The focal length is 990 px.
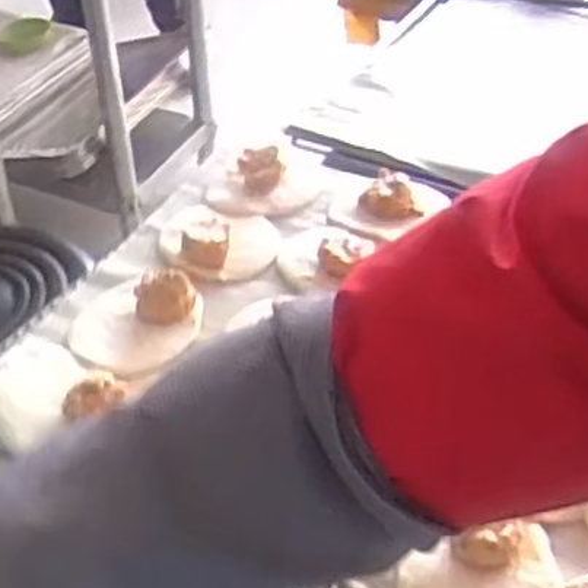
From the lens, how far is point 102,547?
371 mm

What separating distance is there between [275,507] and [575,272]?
0.455 feet

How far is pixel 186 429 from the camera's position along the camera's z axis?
1.239 feet

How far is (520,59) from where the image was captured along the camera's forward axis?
3.809 feet

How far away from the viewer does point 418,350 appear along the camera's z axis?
334 mm

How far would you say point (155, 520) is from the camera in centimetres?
37.1

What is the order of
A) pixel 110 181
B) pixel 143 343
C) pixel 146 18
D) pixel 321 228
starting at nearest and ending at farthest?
1. pixel 143 343
2. pixel 321 228
3. pixel 110 181
4. pixel 146 18

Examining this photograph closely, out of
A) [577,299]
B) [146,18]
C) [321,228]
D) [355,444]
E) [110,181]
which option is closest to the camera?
[577,299]

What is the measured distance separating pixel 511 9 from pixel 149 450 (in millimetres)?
990

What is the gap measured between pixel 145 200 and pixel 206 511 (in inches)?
71.55

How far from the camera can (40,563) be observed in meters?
0.38

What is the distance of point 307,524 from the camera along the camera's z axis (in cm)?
36.2

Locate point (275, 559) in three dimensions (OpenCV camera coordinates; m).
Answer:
(-0.007, 0.098, 0.364)

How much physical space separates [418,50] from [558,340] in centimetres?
91.0

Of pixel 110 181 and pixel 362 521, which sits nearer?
pixel 362 521

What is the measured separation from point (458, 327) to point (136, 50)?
2.13m

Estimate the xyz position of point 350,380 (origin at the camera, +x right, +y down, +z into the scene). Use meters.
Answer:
(0.020, 0.030, 0.347)

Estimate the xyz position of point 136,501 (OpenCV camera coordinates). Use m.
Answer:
(-0.060, 0.079, 0.374)

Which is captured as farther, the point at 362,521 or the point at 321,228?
the point at 321,228

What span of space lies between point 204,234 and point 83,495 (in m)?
0.42

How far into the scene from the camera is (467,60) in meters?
1.16

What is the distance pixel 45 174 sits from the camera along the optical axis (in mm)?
2153
